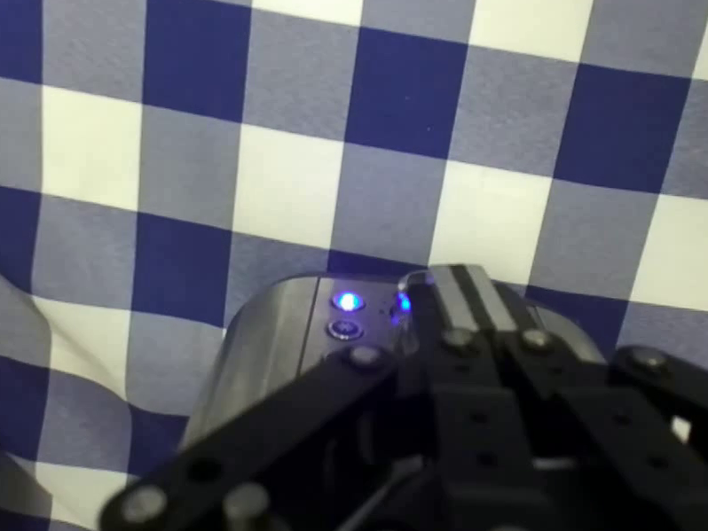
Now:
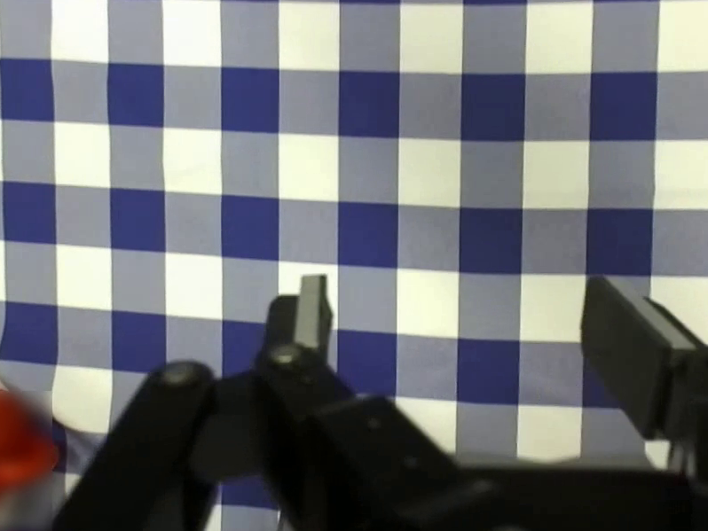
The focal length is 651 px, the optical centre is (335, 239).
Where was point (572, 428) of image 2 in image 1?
out of view
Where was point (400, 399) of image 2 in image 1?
[448, 166]
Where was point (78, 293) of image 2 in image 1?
out of view
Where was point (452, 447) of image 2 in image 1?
[523, 256]
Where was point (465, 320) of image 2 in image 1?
[593, 29]
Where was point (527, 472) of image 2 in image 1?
on the gripper
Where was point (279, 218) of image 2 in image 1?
out of view
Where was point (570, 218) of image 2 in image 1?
out of view
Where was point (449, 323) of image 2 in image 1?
[562, 32]
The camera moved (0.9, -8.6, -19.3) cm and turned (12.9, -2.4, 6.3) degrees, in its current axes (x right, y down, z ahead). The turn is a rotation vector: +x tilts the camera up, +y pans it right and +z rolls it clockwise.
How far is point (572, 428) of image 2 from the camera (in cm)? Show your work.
Match in image 1: out of view, so can't triangulate
Depth: about 42.8 cm
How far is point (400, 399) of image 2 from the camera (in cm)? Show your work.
Match in image 1: (448, 166)
Lens distortion: small
Corrected for the turn = (448, 166) rotated by (-12.9, 2.4, -6.3) degrees = (475, 299)
Disparity in y = 299 - 399 = -100 px
Pixels from centre = 299 - 239 = 60 px
Depth = (focal length * move down - pixels from centre * move ahead) / disparity = (651 * (-8.6) - 60 * (-19.3)) / (-100) = (-5598.6 - (-1158)) / (-100) = -4440.6 / (-100) = 44.4 cm
